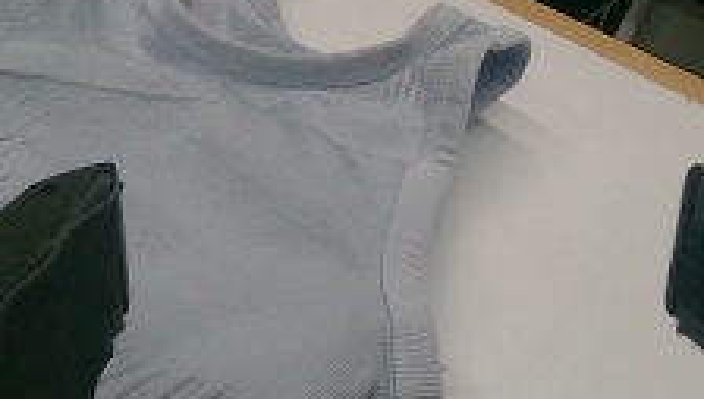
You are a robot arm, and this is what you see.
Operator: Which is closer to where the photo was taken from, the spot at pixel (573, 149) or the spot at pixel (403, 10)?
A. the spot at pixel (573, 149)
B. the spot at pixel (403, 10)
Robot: A
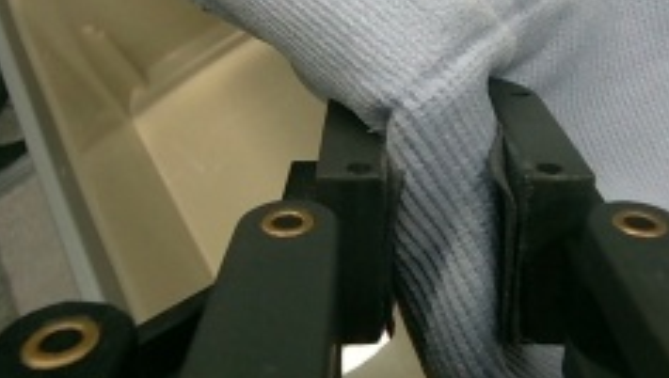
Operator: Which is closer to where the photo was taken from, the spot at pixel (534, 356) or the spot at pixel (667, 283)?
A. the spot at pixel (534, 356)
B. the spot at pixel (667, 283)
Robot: B
